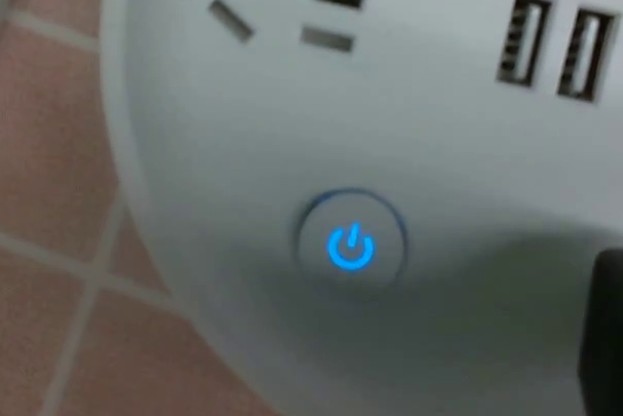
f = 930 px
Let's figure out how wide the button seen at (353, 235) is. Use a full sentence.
The real-world width of the button seen at (353, 235) is close to 1.5 cm.
